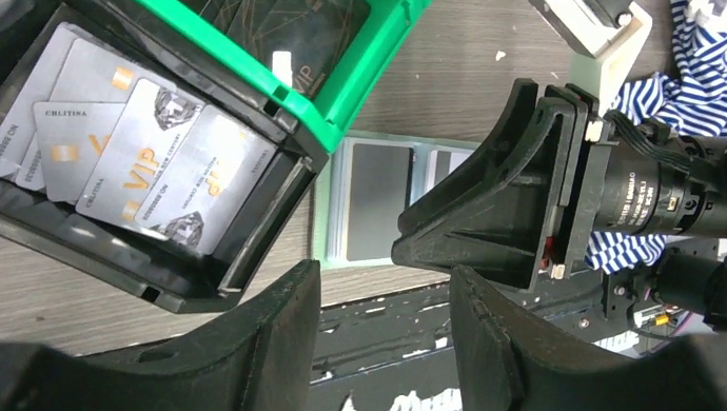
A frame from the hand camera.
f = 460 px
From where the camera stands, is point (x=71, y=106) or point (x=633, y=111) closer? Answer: point (x=71, y=106)
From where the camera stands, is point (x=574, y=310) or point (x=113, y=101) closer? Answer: point (x=113, y=101)
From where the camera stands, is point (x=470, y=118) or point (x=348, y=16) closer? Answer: point (x=348, y=16)
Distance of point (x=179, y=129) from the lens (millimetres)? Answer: 282 millimeters
